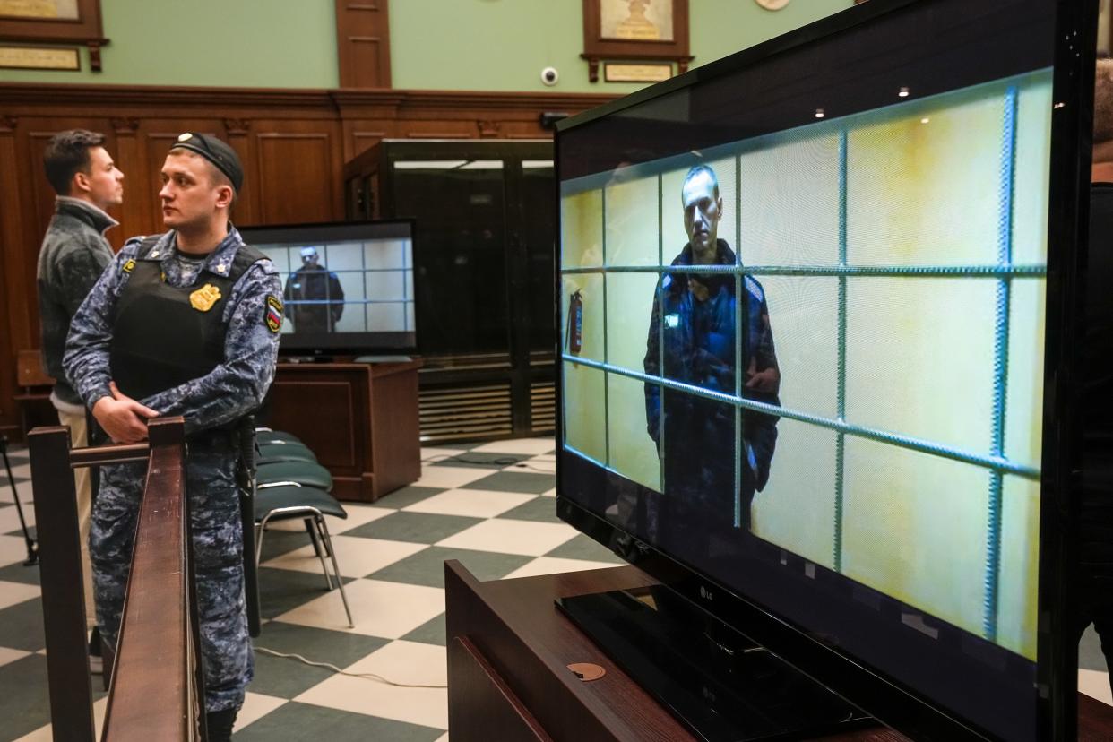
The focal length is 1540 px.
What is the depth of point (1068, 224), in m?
2.080
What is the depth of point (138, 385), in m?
4.058
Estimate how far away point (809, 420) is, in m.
2.514
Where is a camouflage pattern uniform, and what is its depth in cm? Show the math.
Position in the image: (202, 450)
Opposite edges: (171, 233), (208, 710)
Size in the image = sqrt((208 - 171)^2 + (710 - 233)^2) = 478 px
Physical size ≈ 125.2 cm
Depth = focal length * physical size / size in the image = 1540 * 125.2 / 478 = 403.4 cm
